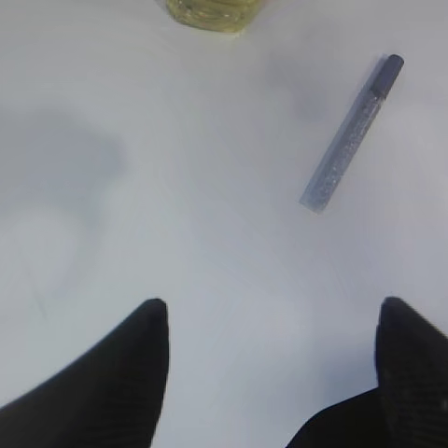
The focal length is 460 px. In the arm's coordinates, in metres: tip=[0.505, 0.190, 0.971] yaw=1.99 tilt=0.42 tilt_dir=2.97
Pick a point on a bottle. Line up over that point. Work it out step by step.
Bottle: pixel (226, 16)
Where the gripper would land: (199, 246)
Offset right in the image: about 0.018 m
Offset up in the image: about 0.157 m
Image right, in the arm's axes = (cos(yaw), sin(yaw)) = (cos(1.99), sin(1.99)) = (-0.407, 0.913)
Image up, in the arm's axes = (-sin(yaw), cos(yaw)) = (-0.913, -0.407)
Move = offset right * image right + offset up * image up = 0.018 * (-0.407, 0.913) + 0.157 * (-0.913, -0.407) = (-0.151, -0.047) m
Target = tip + move = (0.505, 0.190) + (-0.151, -0.047) = (0.354, 0.143) m
Distance to move = sqrt((-0.151)^2 + (-0.047)^2) = 0.158 m
Lined up already (within 0.02 m)? 0.158 >= 0.02, so no
